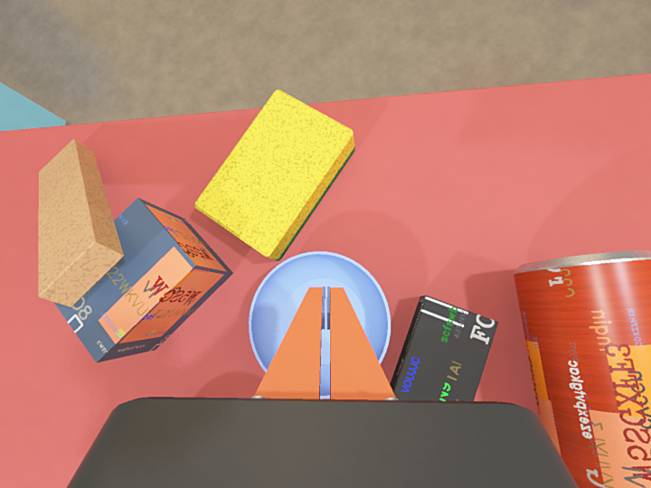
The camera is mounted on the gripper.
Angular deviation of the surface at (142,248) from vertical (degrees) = 90
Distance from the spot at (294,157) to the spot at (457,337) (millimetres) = 155
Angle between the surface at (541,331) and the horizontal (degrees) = 72
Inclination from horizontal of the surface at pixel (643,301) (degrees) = 8
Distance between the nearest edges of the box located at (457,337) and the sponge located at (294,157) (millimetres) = 97
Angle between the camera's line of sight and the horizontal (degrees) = 77
